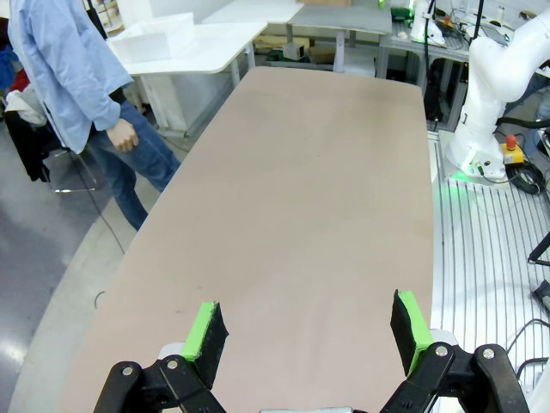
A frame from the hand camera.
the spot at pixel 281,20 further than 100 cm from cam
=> yes
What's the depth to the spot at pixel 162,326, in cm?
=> 49.3 cm
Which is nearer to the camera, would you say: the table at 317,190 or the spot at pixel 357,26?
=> the table at 317,190
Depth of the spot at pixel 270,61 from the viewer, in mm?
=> 2449 mm
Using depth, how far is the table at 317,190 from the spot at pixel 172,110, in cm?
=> 193.4 cm
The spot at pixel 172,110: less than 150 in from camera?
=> yes
